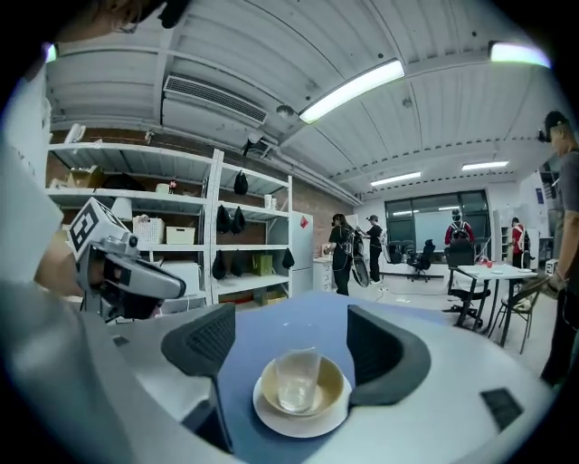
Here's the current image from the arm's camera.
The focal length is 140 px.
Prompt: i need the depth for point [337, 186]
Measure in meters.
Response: about 3.121 meters

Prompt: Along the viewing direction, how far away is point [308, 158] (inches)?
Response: about 103.4 inches

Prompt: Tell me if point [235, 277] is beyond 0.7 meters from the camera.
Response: yes

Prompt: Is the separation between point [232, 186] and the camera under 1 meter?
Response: no

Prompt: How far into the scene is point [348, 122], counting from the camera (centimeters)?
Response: about 162.3 centimeters

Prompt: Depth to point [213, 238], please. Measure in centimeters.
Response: about 113.5 centimeters

